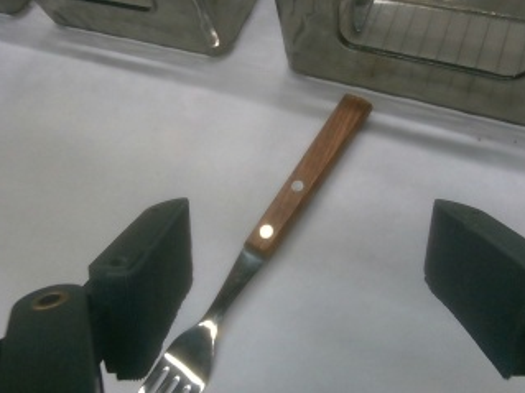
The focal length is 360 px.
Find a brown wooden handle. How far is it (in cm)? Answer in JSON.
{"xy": [353, 109], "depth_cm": 18.8}
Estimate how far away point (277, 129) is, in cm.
20.0
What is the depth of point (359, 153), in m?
0.186
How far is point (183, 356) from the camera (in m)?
0.162
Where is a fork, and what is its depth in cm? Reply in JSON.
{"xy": [180, 372], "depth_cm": 16.0}
